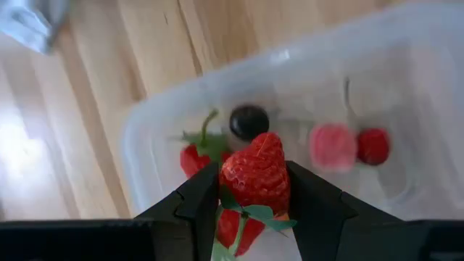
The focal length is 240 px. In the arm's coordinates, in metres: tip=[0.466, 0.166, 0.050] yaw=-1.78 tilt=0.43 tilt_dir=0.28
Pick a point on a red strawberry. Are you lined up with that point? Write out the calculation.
Red strawberry: at (253, 170)
Where the gripper would land: (255, 173)
Error right in the picture ≈ 0.002 m
Error up in the picture ≈ 0.004 m
Picture right, in the arm's axes = (cos(yaw), sin(yaw)) = (cos(-1.78), sin(-1.78)) = (-0.208, -0.978)
Picture up, in the arm's axes = (-sin(yaw), cos(yaw)) = (0.978, -0.208)
Move = error right × picture right + error up × picture up = 0.002 × (-0.208, -0.978) + 0.004 × (0.978, -0.208) = (0.003, -0.003) m
Target = tip + move = (0.466, 0.166) + (0.003, -0.003) = (0.469, 0.163) m
Length of the move = √(0.003² + (-0.003)²) = 0.004 m
Lined up (within 0.02 m)? 0.004 < 0.02, so yes
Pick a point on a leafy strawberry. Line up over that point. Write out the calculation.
Leafy strawberry: at (193, 156)
Where the gripper would land: (255, 173)
Error right in the picture ≈ -0.046 m
Error up in the picture ≈ 0.005 m
Picture right, in the arm's axes = (cos(yaw), sin(yaw)) = (cos(-1.78), sin(-1.78)) = (-0.208, -0.978)
Picture up, in the arm's axes = (-sin(yaw), cos(yaw)) = (0.978, -0.208)
Move = error right × picture right + error up × picture up = -0.046 × (-0.208, -0.978) + 0.005 × (0.978, -0.208) = (0.014, 0.044) m
Target = tip + move = (0.466, 0.166) + (0.014, 0.044) = (0.480, 0.210) m
Length of the move = √(0.014² + 0.044²) = 0.046 m
Lined up to begin with (within 0.02 m)? 0.046 ≥ 0.02, so no
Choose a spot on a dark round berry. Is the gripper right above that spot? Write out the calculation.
Dark round berry: at (249, 121)
Where the gripper would land: (255, 173)
Error right in the picture ≈ -0.010 m
Error up in the picture ≈ 0.028 m
Picture right, in the arm's axes = (cos(yaw), sin(yaw)) = (cos(-1.78), sin(-1.78)) = (-0.208, -0.978)
Picture up, in the arm's axes = (-sin(yaw), cos(yaw)) = (0.978, -0.208)
Move = error right × picture right + error up × picture up = -0.010 × (-0.208, -0.978) + 0.028 × (0.978, -0.208) = (0.029, 0.004) m
Target = tip + move = (0.466, 0.166) + (0.029, 0.004) = (0.495, 0.170) m
Length of the move = √(0.029² + 0.004²) = 0.029 m
Lined up (within 0.02 m)? 0.029 ≥ 0.02, so no
